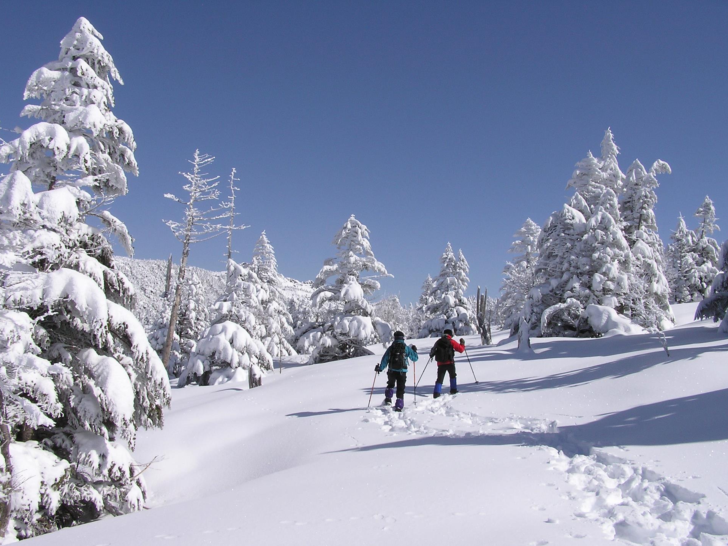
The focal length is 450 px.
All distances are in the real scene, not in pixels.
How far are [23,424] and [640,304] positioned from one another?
50.7 ft

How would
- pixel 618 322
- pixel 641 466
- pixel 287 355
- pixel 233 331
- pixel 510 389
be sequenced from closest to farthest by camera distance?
pixel 641 466 < pixel 510 389 < pixel 618 322 < pixel 233 331 < pixel 287 355

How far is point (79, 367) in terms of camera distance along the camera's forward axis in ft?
26.2

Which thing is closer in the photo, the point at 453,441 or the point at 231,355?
the point at 453,441

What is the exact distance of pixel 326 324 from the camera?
25.7m

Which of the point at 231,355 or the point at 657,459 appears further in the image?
the point at 231,355

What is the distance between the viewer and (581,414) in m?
8.99

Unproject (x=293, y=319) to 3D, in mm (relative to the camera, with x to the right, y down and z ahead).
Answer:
(-8598, 5672, 54742)

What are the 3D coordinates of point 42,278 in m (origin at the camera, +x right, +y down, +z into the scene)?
(-5.33, 0.10, 7.44)

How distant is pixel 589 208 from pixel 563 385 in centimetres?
1750

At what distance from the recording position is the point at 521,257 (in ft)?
139

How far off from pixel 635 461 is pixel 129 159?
10.7m

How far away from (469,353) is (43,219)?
15421 millimetres

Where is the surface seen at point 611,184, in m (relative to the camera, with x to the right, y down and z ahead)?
(14.70, -5.26, 26.68)

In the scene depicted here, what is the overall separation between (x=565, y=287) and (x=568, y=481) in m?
18.6

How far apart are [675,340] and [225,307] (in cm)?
1957

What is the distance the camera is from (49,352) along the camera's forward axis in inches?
312

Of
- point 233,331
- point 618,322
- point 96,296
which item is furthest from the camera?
point 233,331

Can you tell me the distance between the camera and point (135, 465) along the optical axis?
8.52 meters

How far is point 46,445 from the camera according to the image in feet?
25.6

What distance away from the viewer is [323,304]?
25.3m

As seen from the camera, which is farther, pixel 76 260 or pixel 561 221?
pixel 561 221

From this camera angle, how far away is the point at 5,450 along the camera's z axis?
6.78m
